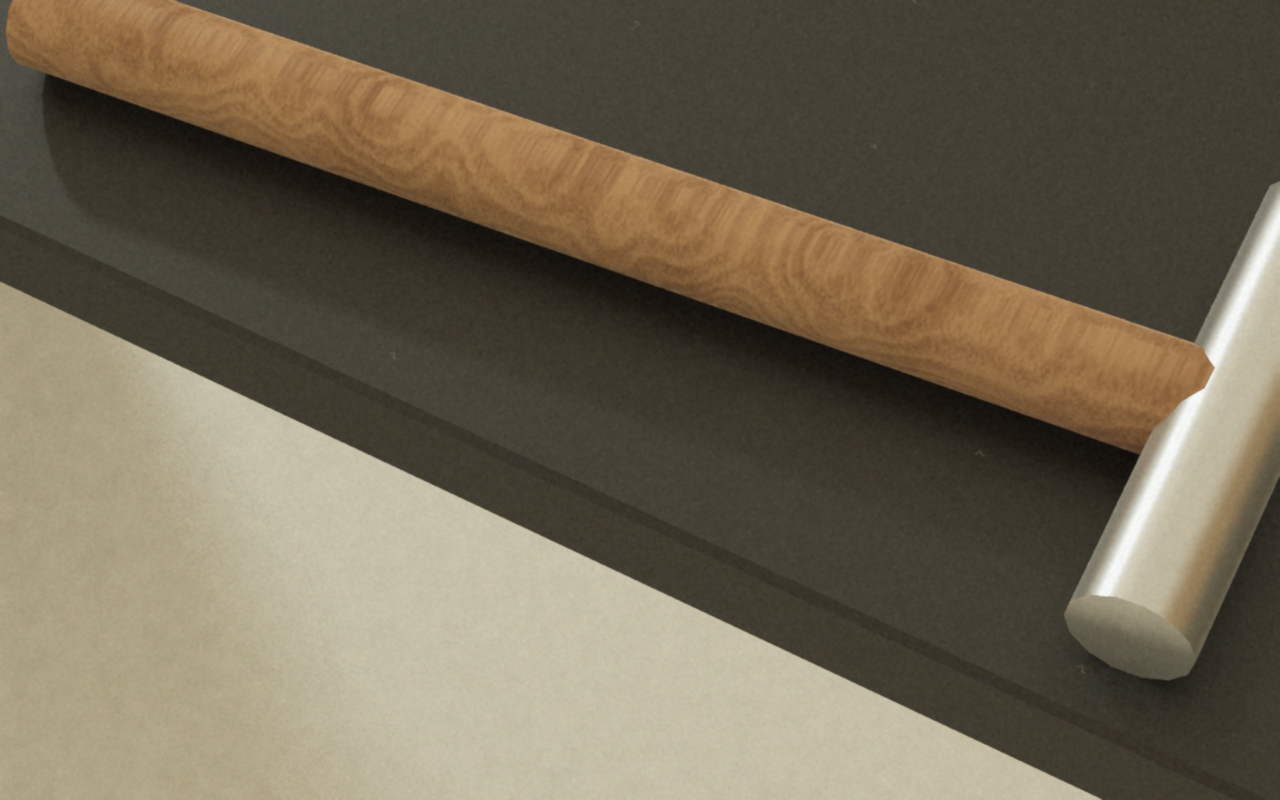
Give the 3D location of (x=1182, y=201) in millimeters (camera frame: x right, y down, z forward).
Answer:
(117, -43, 708)

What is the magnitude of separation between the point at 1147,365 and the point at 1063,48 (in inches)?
4.28

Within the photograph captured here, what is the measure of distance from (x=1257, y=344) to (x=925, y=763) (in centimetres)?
95.9

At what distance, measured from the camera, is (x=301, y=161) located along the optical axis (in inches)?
28.47

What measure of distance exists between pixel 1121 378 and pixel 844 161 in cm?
9.7

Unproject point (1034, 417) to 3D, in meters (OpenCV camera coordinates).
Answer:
(0.080, 0.004, 0.670)

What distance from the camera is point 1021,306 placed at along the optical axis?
664 millimetres

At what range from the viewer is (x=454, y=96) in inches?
28.03

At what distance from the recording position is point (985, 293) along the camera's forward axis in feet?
2.187

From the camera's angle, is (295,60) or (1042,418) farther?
(295,60)

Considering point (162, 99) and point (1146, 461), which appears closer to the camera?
point (1146, 461)

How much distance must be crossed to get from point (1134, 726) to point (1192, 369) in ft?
0.237

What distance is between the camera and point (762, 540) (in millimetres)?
667

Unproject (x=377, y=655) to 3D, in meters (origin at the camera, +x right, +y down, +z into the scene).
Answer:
(-0.132, 0.129, 1.653)

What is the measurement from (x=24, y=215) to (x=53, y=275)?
0.015 metres

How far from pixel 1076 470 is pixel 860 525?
46 mm

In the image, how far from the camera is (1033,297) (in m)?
0.667

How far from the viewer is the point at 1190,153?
715 millimetres

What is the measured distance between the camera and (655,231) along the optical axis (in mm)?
686

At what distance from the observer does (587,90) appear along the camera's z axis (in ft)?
2.424
